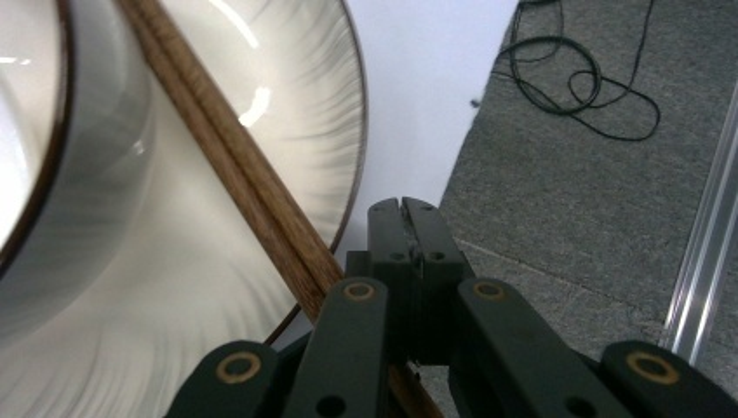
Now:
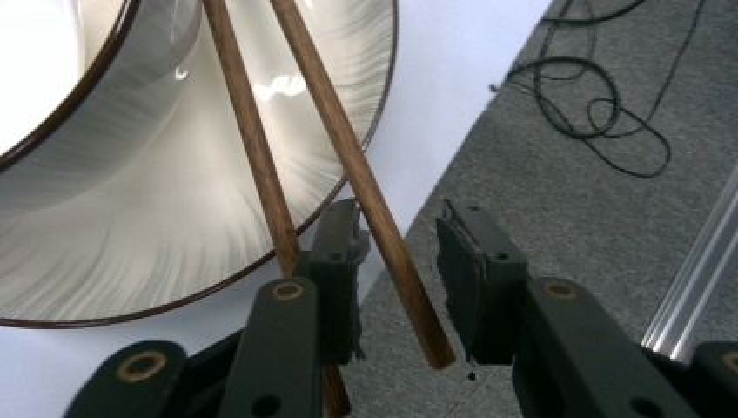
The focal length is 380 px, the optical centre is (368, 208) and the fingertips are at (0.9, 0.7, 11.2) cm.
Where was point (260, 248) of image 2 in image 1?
[260, 328]
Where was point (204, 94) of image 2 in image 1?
[178, 155]
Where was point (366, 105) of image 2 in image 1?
[345, 154]
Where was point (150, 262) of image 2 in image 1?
[148, 361]
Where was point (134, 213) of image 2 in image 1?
[125, 309]
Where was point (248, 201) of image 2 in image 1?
[241, 275]
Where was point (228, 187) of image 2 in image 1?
[219, 261]
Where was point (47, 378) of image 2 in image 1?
out of view
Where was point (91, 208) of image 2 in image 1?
[77, 315]
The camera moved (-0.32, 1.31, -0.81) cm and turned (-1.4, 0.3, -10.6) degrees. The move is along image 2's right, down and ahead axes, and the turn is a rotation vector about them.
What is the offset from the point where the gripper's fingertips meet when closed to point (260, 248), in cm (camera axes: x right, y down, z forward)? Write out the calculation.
Same point in image 1: (260, 328)
Lens distortion: small
Corrected for the turn = (260, 328) rotated by (1.4, -0.3, 10.6) degrees = (239, 296)
Shift in y = 296 - 248 = 48 px
Pixels from centre = 296 - 208 = 88 px
Depth = (focal length · move down - pixels from centre · move ahead) / shift = (380 · 1.31 - 88 · (-0.81)) / 48 = (497.8 - (-71.28)) / 48 = 569.08 / 48 = 11.9 cm
Right of the camera = (x - centre x) · depth / focal length = (260 - 368) · 11.9 / 380 = -3.4 cm
Down from the camera = (y - centre y) · depth / focal length = (248 - 208) · 11.9 / 380 = 1.3 cm
Offset = (right, down, depth) - fingertips = (-3.4, 1.3, 11.9) - (0.9, 0.7, 11.2) = (-4.3, 0.6, 0.7) cm
Between the fingers? maybe
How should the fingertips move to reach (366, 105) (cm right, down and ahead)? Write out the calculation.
Same point in image 1: (345, 154)
Lens distortion: small
Corrected for the turn = (345, 154) rotated by (1.4, -0.3, 10.6) degrees = (354, 141)
Shift in y = 141 - 105 = 36 px
Pixels from centre = 141 - 208 = -67 px
Depth = (focal length · move down - pixels from centre · move ahead) / shift = (380 · 1.31 - (-67) · (-0.81)) / 36 = (497.8 - 54.27) / 36 = 443.53 / 36 = 12.3 cm
Right of the camera = (x - centre x) · depth / focal length = (366 - 368) · 12.3 / 380 = -0.1 cm
Down from the camera = (y - centre y) · depth / focal length = (105 - 208) · 12.3 / 380 = -3.3 cm
Offset = (right, down, depth) - fingertips = (-0.1, -3.3, 12.3) - (0.9, 0.7, 11.2) = (-1.0, -4.0, 1.1) cm
Between the fingers? no
